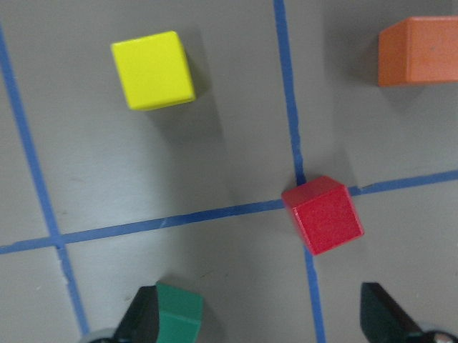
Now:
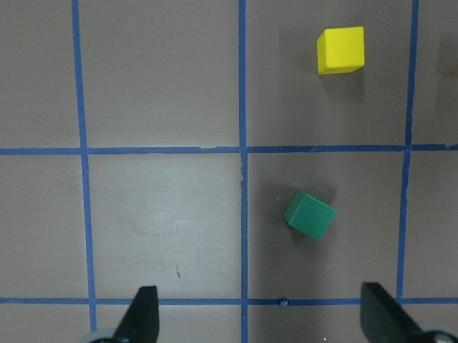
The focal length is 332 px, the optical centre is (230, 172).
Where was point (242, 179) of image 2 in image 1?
[67, 282]
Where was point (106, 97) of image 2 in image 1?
out of view
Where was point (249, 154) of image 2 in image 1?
[68, 245]
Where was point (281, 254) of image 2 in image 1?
out of view
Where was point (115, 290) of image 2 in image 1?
out of view
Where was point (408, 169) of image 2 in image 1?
hidden
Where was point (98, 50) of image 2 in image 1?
out of view
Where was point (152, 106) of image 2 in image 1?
out of view
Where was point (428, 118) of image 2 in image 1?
[326, 152]
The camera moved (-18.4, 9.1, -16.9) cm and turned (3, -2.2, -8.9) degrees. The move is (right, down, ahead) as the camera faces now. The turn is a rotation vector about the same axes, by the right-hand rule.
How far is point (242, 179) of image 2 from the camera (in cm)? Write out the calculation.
In image 1: (67, 282)
Lens distortion: small
Without the rotation = (67, 282) rotated by (-3, 2.2, 8.9) degrees = (64, 274)
Disparity in x = 64 - 242 = -178 px
Pixels from centre = 64 - 230 = -166 px
Depth = (focal length * move right - pixels from centre * move ahead) / disparity = (332 * (-18.4) - (-166) * (-16.9)) / (-178) = (-6108.8 - 2805.4) / (-178) = -8914.2 / (-178) = 50.1 cm
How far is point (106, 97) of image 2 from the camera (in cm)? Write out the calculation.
In image 1: out of view, so can't triangulate
Depth ≈ 48.8 cm
